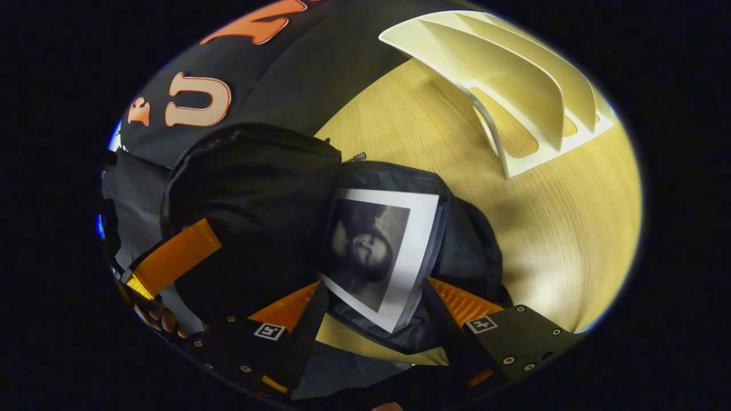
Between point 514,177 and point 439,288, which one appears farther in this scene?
point 514,177

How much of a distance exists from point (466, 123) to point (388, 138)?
16.8 centimetres

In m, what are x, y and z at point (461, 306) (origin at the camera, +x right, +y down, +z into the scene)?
(0.059, 0.068, 0.090)

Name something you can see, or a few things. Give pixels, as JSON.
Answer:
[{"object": "white-covered book", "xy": [379, 252]}, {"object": "white bookshelf", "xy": [514, 96]}, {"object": "light wooden table", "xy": [542, 217]}, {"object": "schoolbag", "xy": [252, 188]}]

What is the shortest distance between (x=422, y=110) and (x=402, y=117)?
0.048 meters

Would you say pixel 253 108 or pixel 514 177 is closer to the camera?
pixel 514 177

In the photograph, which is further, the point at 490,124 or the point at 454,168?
the point at 454,168

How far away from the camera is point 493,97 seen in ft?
0.601

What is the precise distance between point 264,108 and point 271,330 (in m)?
0.659

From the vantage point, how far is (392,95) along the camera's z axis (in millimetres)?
380

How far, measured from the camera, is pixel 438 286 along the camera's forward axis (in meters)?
0.126

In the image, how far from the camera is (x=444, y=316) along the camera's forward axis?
85 millimetres

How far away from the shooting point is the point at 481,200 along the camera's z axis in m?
0.189

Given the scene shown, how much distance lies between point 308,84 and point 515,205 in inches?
23.63

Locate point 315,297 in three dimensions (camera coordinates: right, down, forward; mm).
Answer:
(-39, 74, 121)

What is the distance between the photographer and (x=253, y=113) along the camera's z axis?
0.443 metres

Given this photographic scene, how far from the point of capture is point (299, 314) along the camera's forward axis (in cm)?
9.1

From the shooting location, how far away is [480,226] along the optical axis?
0.166 m
